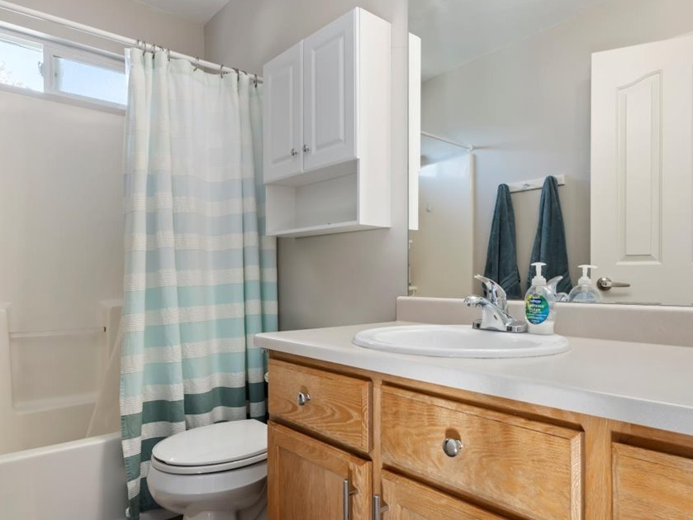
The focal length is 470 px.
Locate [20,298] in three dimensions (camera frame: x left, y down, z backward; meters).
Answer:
(1.58, 0.19, -2.32)

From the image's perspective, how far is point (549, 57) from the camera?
4.50ft

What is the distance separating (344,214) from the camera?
1964 mm

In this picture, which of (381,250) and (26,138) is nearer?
(381,250)

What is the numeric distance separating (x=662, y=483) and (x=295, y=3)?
2359 millimetres

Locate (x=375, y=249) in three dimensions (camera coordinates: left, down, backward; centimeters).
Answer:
(-12, -4, -186)

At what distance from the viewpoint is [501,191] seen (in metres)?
1.46

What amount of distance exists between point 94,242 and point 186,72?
109 cm

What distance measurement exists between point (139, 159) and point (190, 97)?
0.39m

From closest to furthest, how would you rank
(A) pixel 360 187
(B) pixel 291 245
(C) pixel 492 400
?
1. (C) pixel 492 400
2. (A) pixel 360 187
3. (B) pixel 291 245

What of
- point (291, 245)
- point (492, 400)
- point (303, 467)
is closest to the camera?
point (492, 400)

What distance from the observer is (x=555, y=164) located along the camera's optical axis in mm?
1335

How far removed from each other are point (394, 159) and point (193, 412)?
135 centimetres

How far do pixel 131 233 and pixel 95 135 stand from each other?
1.03 metres

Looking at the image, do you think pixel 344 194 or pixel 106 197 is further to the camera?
pixel 106 197

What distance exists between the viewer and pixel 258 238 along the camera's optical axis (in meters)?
2.25

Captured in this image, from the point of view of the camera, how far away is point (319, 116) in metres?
1.84

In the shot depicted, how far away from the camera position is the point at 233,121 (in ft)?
7.25

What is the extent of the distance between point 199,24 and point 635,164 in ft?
9.30

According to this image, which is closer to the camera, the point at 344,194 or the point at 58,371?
the point at 344,194

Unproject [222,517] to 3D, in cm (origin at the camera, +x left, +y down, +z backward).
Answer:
(43, 89, -159)

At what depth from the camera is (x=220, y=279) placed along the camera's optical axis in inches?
83.0

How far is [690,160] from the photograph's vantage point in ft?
3.56
